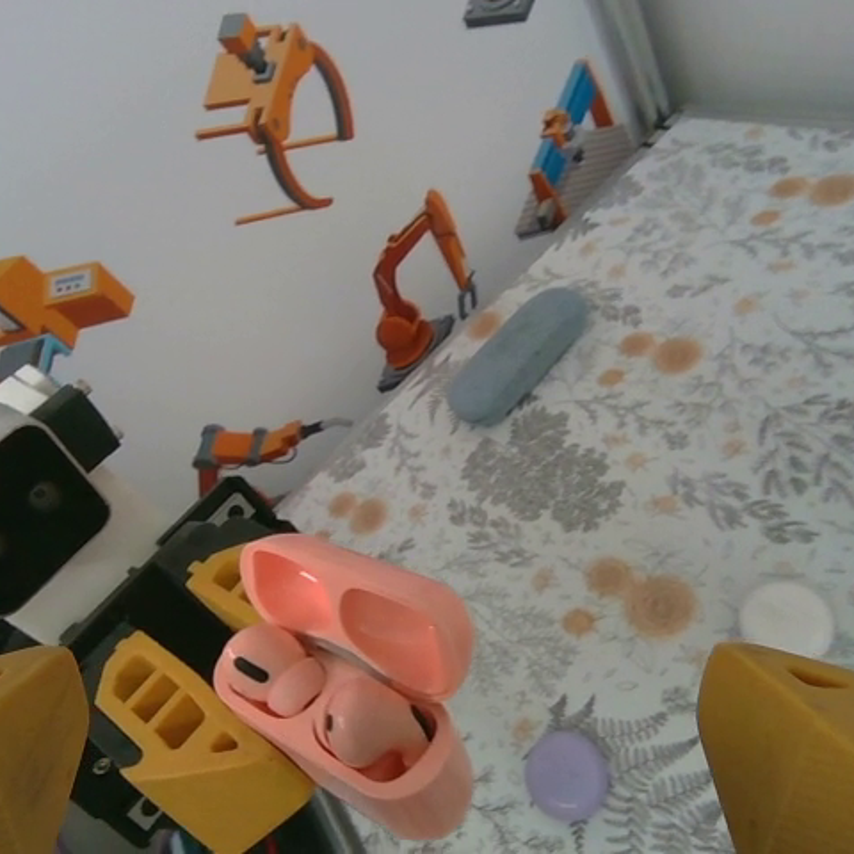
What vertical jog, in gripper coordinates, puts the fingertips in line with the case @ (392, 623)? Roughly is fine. 2 cm down
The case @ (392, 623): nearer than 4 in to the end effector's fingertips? Yes
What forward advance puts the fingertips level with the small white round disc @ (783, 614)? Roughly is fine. 24 cm
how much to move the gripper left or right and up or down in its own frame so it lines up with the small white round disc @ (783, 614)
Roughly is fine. 23 cm right, 20 cm down
